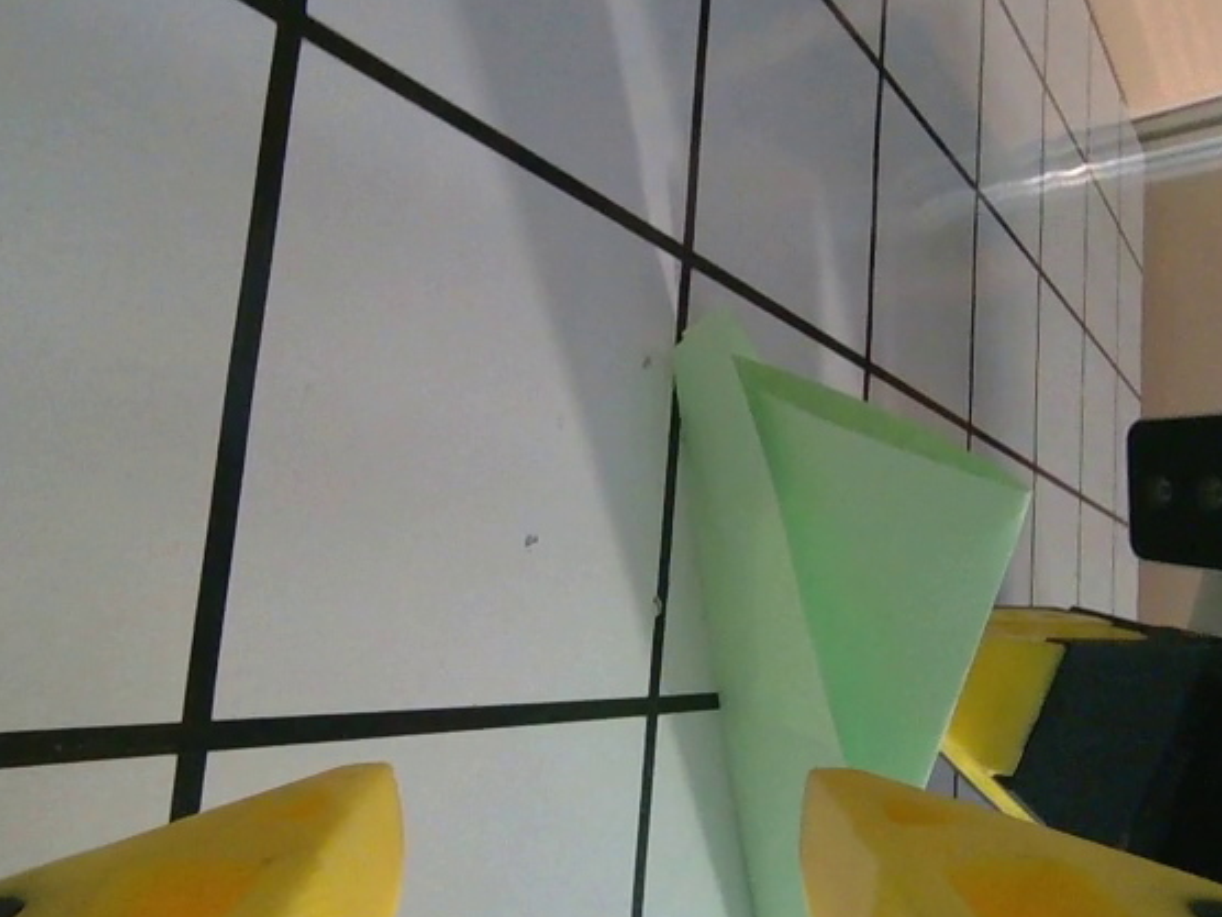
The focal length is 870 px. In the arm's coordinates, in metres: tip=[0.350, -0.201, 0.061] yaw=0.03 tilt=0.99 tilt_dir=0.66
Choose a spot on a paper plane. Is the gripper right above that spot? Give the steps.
Paper plane: at (853, 599)
Spot straight below the gripper: (325, 740)
Offset right in the image ~ 0.084 m
Offset up in the image ~ 0.019 m
Image right, in the arm's axes = (cos(yaw), sin(yaw)) = (cos(0.03), sin(0.03)) = (1.000, 0.030)
Image up, in the arm's axes = (-sin(yaw), cos(yaw)) = (-0.030, 1.000)
Move = offset right * image right + offset up * image up = 0.084 * (1.000, 0.030) + 0.019 * (-0.030, 1.000) = (0.083, 0.022) m
Goal = tip + move = (0.350, -0.201) + (0.083, 0.022) = (0.433, -0.179) m
Distance to move = sqrt(0.083**2 + 0.022**2) = 0.086 m
Lined up (within 0.02 m)? 0.086 >= 0.02, so no
